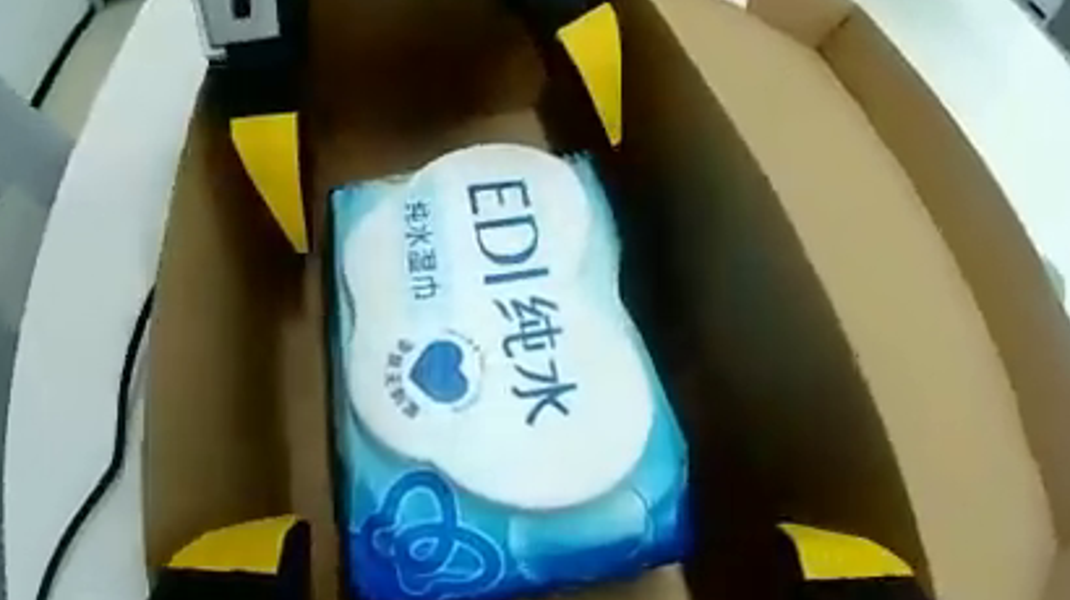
> I need the width of the oval label. In metres, please. No need to be exact.
0.07 meters
> How far away from the viewer does the oval label sit? In metres, please. No need to be exact.
0.13 meters
> Give me the depth of the open brown cardboard shoe box. In metres, please. No need to be exact.
0.13 meters
